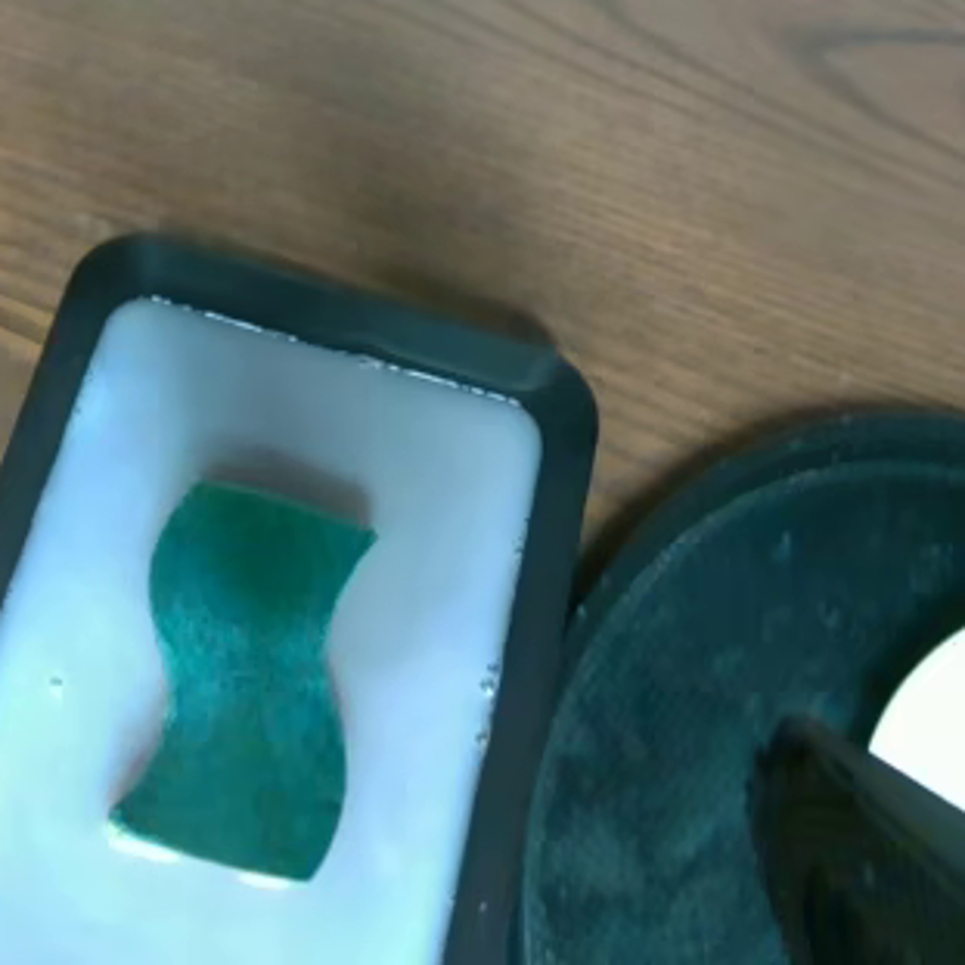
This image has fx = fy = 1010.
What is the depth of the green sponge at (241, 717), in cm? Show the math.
Actual size ≈ 11.4 cm
Opposite edges: (219, 862), (276, 497)
Size in the image = sqrt((276 - 219)^2 + (862 - 497)^2) = 369 px
Depth = focal length * actual size / size in the image = 1010 * 11.4 / 369 = 31.2 cm
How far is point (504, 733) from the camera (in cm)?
34.2
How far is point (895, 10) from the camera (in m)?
0.48
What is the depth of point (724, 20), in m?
0.46
